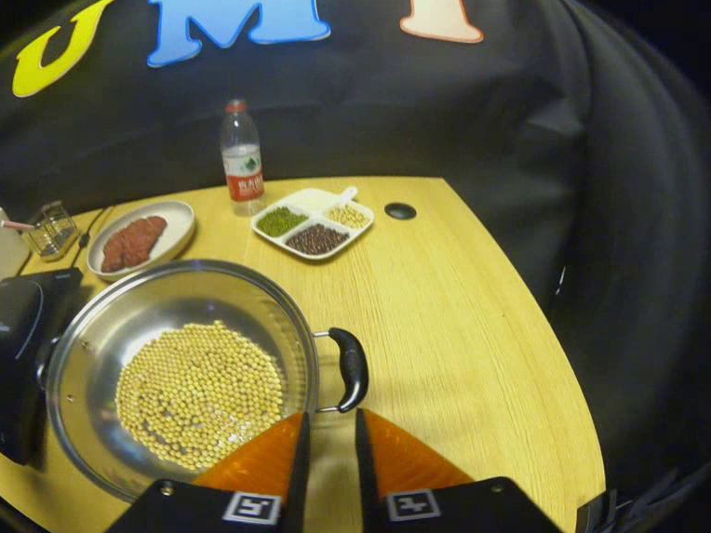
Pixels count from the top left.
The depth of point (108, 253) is 370mm.
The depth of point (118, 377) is 221mm.
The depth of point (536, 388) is 259mm.
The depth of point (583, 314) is 569mm.
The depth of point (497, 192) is 636mm.
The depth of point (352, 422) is 231mm.
